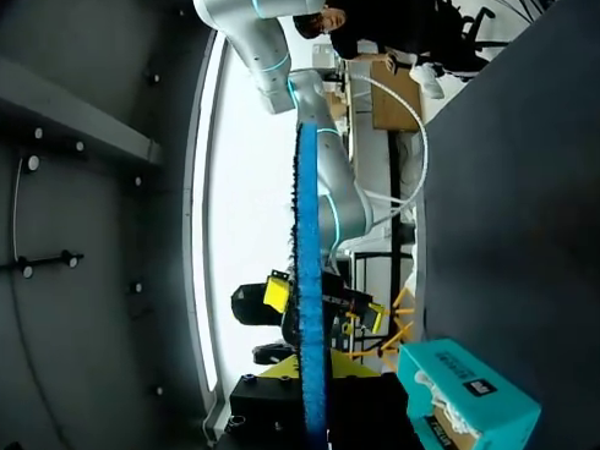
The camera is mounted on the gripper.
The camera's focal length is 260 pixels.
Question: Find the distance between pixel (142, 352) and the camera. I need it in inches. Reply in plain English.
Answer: From the lens, pixel (142, 352) is about 100.7 inches away.

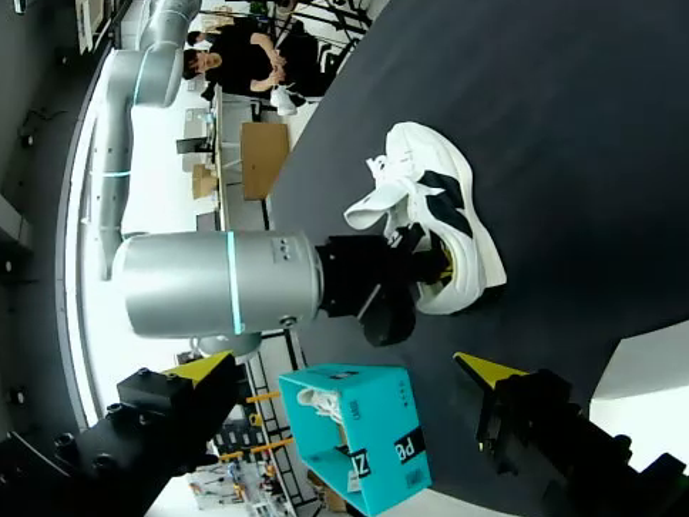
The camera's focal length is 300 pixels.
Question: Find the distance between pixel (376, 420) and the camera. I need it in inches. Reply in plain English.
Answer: From the lens, pixel (376, 420) is about 19.0 inches away.

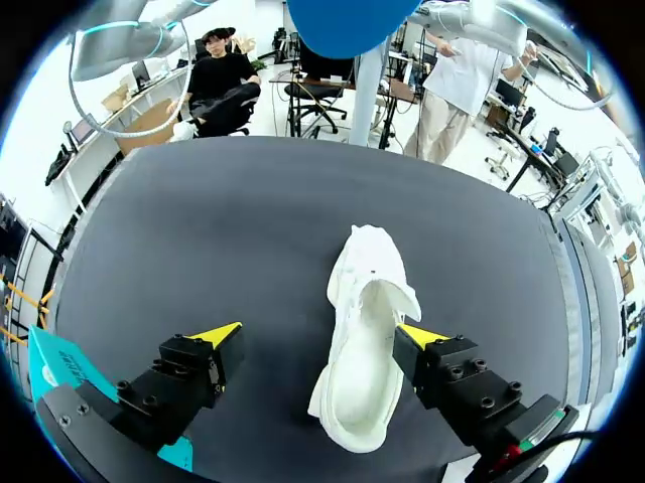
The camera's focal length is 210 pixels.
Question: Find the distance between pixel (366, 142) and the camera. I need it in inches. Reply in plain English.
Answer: From the lens, pixel (366, 142) is about 36.0 inches away.

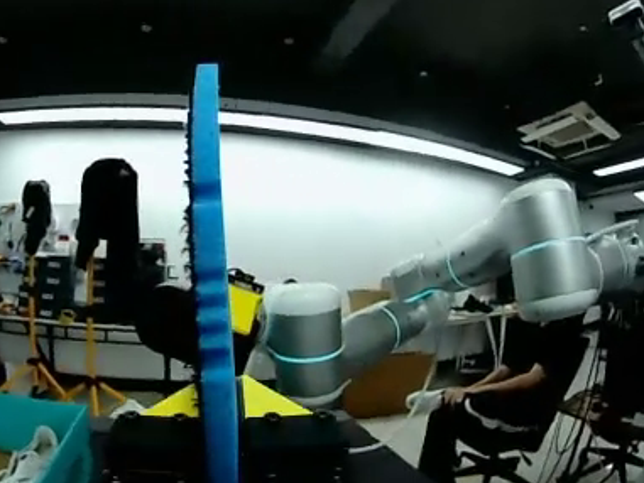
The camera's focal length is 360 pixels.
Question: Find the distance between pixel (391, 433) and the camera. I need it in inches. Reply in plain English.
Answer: From the lens, pixel (391, 433) is about 95.8 inches away.

